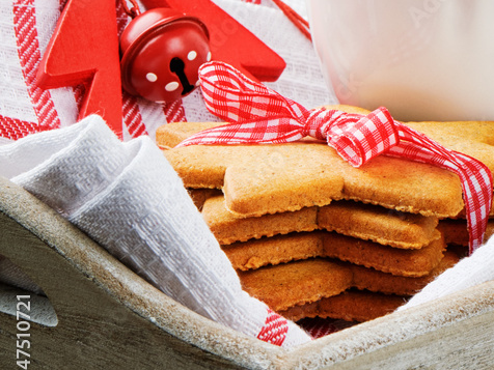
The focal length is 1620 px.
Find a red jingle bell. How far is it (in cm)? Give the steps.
Position in the image: (163, 54)
Opposite edges: (139, 95), (187, 13)
Span in the image = sqrt((187 - 139)**2 + (95 - 13)**2) = 95 px
True span ~ 2.3 cm
Depth = focal length * true span / span in the image = 1620 * 2.3 / 95 = 39.2 cm
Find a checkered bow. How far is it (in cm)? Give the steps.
Position in the image: (332, 130)
Opposite edges: (201, 89), (491, 189)
Span in the image = sqrt((491 - 201)**2 + (189 - 89)**2) = 307 px
True span ~ 6.7 cm
Depth = focal length * true span / span in the image = 1620 * 6.7 / 307 = 35.4 cm
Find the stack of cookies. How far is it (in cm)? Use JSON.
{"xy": [347, 214], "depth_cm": 33.5}
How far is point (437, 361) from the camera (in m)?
0.30
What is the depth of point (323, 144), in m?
0.35
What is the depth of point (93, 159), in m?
0.31
